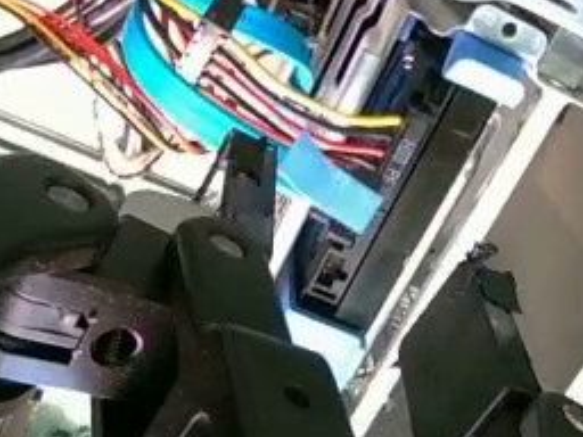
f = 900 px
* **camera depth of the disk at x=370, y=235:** 217 millimeters.
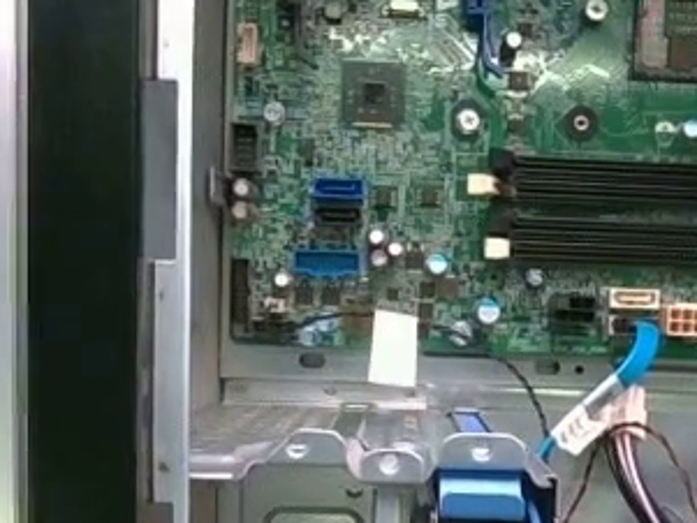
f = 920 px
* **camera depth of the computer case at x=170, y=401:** 172 millimeters.
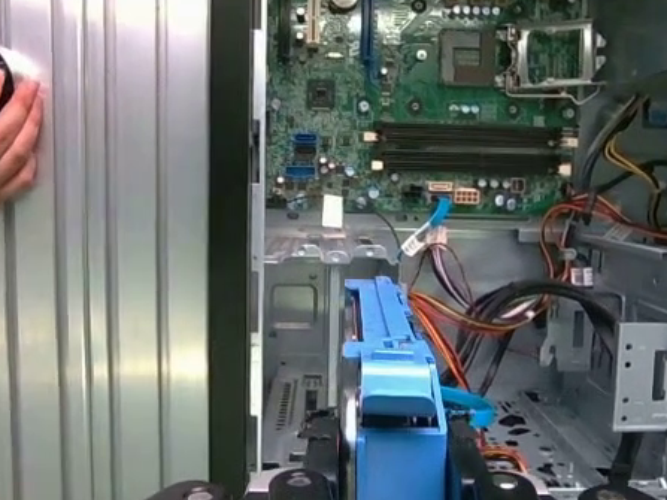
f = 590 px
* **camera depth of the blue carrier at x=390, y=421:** 143 millimeters.
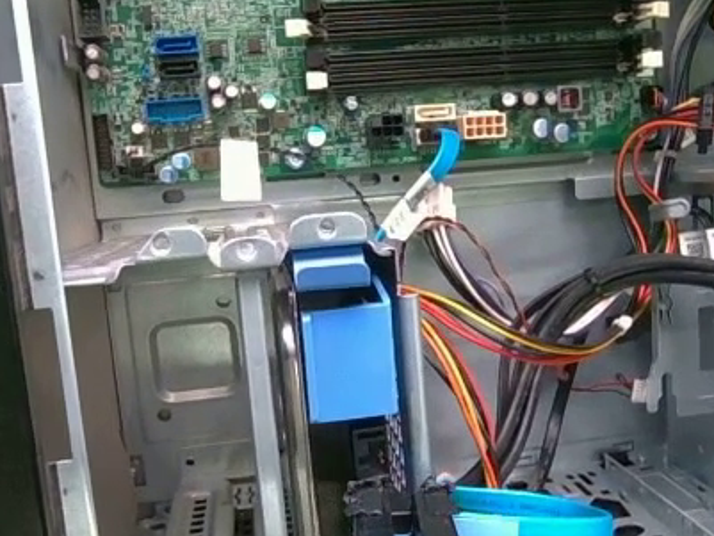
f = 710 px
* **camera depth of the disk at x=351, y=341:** 165 millimeters.
